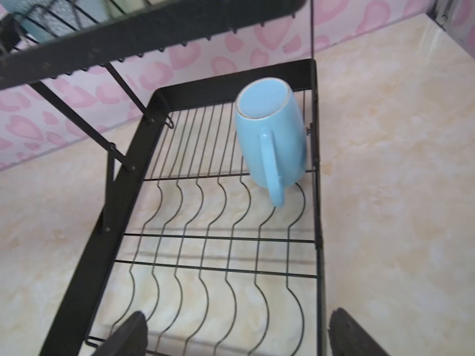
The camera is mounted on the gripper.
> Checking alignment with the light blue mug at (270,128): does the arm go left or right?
right
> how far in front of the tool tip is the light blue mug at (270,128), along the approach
168 mm
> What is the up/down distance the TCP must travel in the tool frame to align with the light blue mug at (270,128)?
41 mm up
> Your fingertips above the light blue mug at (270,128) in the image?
no
